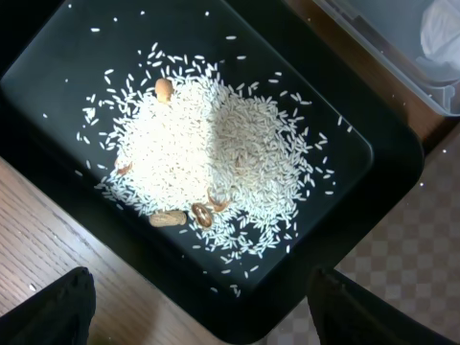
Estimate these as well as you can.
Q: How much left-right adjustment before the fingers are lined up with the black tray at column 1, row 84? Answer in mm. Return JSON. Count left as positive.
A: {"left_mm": 143}
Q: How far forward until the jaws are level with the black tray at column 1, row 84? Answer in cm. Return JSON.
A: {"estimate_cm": 15.8}
